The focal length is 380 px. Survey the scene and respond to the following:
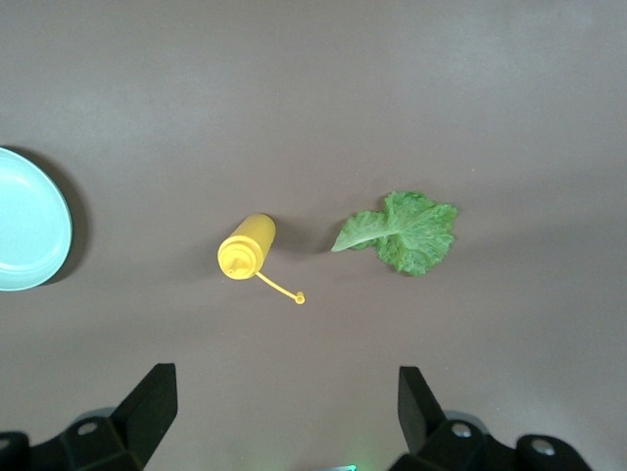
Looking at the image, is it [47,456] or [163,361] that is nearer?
[47,456]

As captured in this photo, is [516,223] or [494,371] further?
[494,371]

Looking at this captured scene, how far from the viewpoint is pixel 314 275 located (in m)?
0.548

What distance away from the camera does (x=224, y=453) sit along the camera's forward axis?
626 millimetres

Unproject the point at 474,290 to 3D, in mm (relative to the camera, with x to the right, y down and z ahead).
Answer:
(234, 79, 556)

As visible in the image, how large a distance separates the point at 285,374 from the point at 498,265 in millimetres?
358

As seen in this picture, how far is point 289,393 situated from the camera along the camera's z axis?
598 millimetres

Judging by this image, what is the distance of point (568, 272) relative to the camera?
0.551m

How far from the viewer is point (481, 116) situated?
0.494 meters

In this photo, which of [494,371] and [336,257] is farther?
[494,371]

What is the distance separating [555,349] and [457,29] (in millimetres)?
489

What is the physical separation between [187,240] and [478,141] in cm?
41.9

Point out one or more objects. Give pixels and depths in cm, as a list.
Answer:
- ruffled green lettuce leaf (407,230): 50.9 cm
- yellow squeeze bottle (244,246): 38.4 cm
- mint-green plate (25,222): 51.6 cm

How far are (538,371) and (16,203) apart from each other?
80.5cm

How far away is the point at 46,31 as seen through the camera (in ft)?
1.519

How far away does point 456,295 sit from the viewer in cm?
55.8

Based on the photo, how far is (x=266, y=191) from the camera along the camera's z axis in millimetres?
516

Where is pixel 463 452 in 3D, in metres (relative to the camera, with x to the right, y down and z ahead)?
(0.038, 0.055, 0.096)
